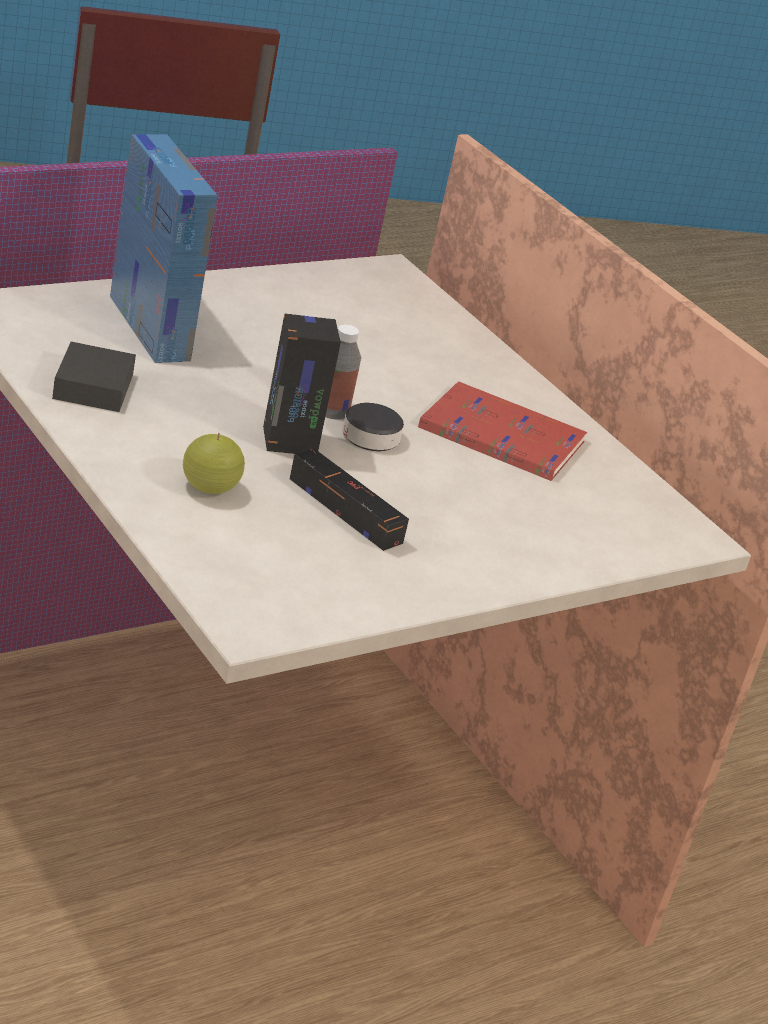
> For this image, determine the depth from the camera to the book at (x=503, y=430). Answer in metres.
~2.81 meters.
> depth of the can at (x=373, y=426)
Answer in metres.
~2.70 meters.
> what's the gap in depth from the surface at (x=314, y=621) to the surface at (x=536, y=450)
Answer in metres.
~0.44 meters.
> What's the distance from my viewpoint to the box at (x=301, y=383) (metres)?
~2.60 meters.
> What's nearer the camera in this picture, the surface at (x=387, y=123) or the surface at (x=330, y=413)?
The surface at (x=330, y=413).
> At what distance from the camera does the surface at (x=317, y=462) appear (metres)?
~2.58 meters.
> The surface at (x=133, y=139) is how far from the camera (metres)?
~2.81 meters.
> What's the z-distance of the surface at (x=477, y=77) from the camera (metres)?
~5.41 meters.
